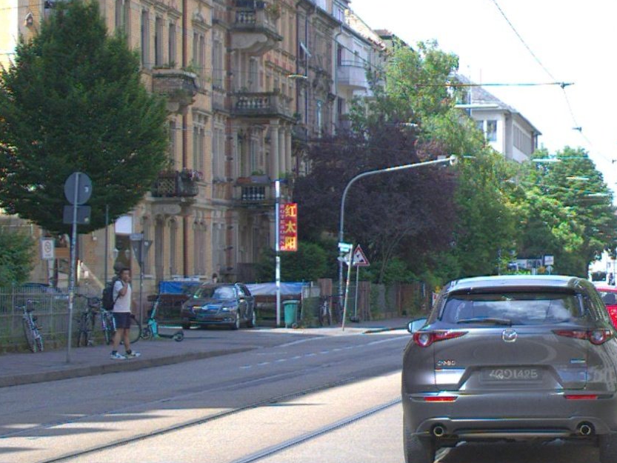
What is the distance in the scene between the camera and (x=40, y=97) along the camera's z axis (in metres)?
68.7

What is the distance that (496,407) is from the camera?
19.0 m

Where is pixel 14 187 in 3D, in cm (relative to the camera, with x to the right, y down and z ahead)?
(-790, -118, 6878)

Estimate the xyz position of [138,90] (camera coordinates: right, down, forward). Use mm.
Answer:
(-4497, -3707, 67705)

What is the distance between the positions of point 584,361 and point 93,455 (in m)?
5.02

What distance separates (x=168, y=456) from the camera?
21934 millimetres

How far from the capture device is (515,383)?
63.1 feet

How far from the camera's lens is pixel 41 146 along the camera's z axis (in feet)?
221

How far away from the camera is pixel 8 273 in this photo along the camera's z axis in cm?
4986

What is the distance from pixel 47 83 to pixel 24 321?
19965mm

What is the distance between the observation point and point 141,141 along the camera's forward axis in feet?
221

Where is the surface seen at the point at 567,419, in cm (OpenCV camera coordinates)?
(194, 140, 1893)

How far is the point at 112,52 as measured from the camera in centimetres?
6918

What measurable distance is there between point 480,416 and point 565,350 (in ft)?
2.68

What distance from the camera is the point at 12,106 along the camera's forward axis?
69.0m
